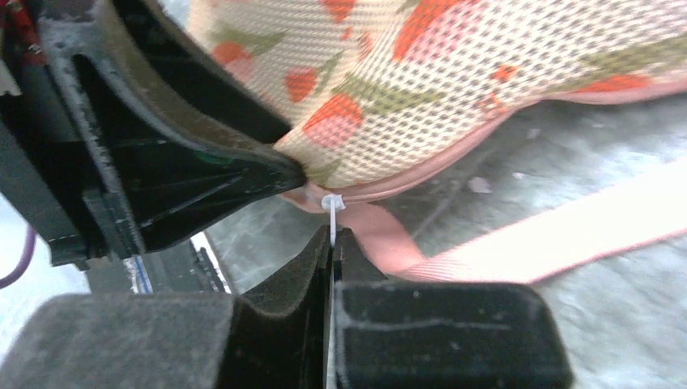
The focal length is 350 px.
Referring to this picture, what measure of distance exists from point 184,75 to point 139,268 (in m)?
0.17

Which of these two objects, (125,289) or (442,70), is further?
(125,289)

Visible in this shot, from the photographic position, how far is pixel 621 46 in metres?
0.09

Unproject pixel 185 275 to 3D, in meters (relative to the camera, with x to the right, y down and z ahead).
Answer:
(-0.104, 0.052, 0.221)

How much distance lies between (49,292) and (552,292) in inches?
14.83

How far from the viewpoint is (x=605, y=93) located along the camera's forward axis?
10.3 cm

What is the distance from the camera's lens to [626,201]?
0.393 ft

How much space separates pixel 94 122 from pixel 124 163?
2.6 centimetres

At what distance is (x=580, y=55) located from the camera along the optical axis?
0.310 feet

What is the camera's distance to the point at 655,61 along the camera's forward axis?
0.09 metres

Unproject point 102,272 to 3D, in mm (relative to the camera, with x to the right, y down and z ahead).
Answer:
(-185, 60, 260)

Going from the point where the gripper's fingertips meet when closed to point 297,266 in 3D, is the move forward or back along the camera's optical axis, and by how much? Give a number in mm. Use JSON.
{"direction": "back", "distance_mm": 51}

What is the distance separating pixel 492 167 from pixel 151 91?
0.402ft

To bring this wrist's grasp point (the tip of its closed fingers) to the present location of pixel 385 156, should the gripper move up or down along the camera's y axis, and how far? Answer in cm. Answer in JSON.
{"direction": "up", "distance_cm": 3.1}

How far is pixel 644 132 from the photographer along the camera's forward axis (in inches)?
4.75

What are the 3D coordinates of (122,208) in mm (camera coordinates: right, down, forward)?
(-74, 5, 114)

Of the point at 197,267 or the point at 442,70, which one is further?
the point at 197,267

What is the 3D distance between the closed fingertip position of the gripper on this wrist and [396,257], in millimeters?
28

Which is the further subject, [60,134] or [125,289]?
[125,289]

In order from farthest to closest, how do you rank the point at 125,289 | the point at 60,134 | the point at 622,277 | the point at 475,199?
the point at 125,289
the point at 475,199
the point at 622,277
the point at 60,134

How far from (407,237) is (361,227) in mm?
21

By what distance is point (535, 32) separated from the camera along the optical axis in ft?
0.32

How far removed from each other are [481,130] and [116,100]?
10.4 centimetres

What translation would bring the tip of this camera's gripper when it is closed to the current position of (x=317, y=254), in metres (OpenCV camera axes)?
(-0.004, 0.000, -0.041)

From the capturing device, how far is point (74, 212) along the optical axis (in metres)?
0.11

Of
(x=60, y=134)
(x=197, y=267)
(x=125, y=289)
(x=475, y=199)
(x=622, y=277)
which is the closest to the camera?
(x=60, y=134)

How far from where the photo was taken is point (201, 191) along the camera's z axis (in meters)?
0.14
